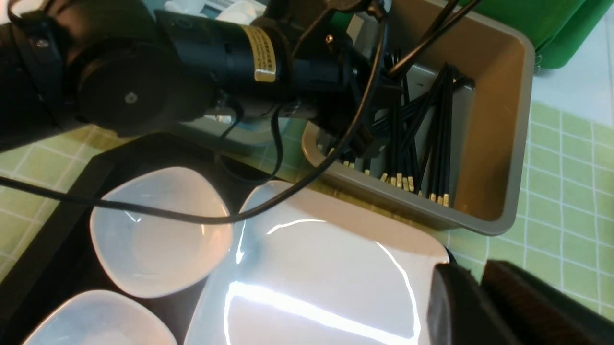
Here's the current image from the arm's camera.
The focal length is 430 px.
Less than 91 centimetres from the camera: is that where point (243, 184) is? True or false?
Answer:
True
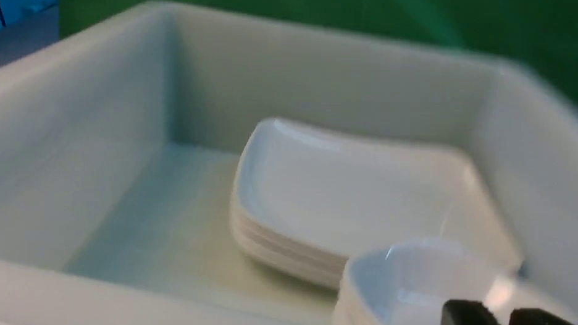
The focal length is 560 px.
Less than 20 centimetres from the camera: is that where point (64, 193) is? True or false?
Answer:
False
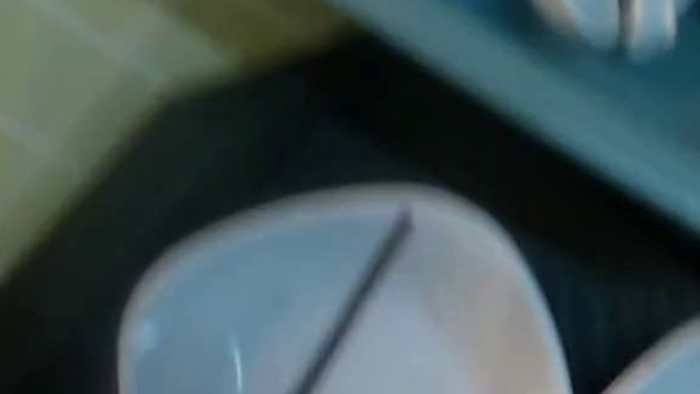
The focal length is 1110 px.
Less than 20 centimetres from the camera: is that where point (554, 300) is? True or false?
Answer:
False
